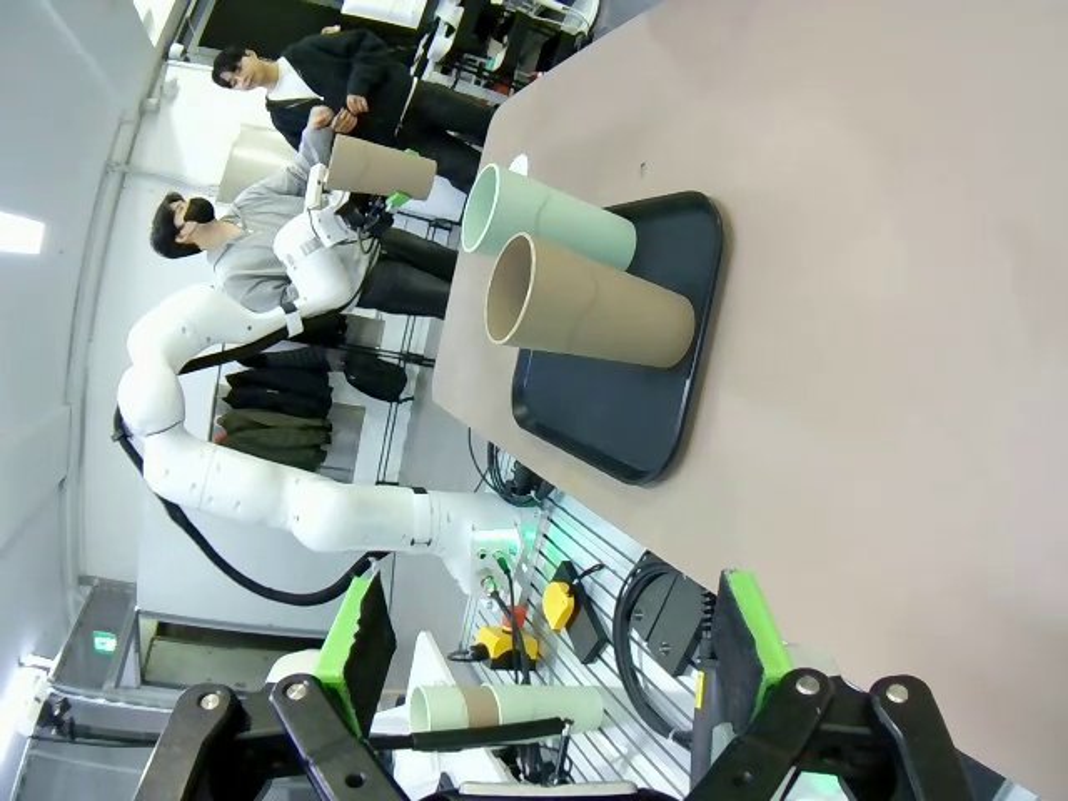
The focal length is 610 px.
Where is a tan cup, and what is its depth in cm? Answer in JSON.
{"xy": [558, 301], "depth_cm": 42.3}
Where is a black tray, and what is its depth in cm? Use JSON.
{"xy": [609, 413], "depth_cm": 59.0}
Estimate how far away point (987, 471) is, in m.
0.257
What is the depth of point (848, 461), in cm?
34.3
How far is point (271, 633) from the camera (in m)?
4.157
